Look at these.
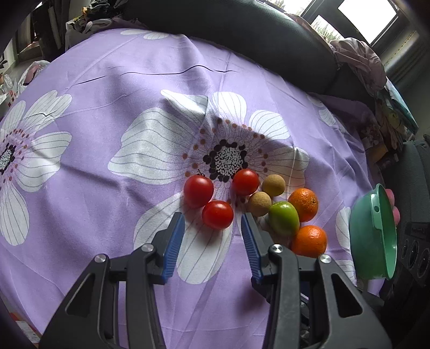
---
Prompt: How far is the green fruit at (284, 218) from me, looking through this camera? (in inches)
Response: 6.2

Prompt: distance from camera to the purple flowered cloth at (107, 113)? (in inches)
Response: 6.2

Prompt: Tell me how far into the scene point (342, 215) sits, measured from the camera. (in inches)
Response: 7.4

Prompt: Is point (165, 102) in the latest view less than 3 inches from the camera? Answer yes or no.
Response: No

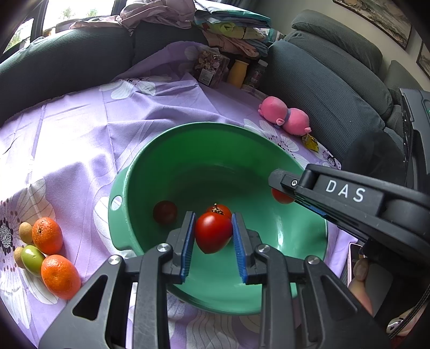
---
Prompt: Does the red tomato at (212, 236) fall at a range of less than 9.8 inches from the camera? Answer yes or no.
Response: Yes

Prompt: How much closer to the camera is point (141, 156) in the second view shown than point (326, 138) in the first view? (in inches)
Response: 7.4

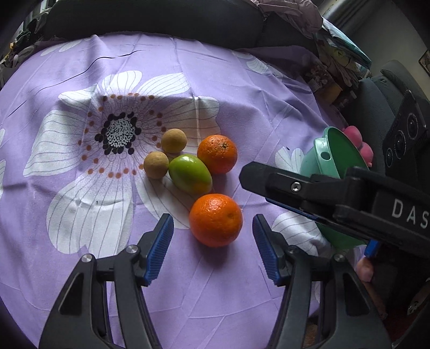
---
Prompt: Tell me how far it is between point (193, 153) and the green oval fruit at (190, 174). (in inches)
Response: 1.9

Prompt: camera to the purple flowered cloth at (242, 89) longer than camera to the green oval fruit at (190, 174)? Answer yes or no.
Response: Yes

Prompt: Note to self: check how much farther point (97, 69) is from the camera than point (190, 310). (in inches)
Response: 2.4

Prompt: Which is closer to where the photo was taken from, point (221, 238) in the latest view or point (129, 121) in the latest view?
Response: point (221, 238) in the latest view

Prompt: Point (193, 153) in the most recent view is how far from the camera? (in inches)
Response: 7.3

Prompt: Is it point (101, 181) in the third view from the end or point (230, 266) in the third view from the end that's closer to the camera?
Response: point (101, 181) in the third view from the end

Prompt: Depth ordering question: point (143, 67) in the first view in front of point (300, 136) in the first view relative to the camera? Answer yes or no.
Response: Yes

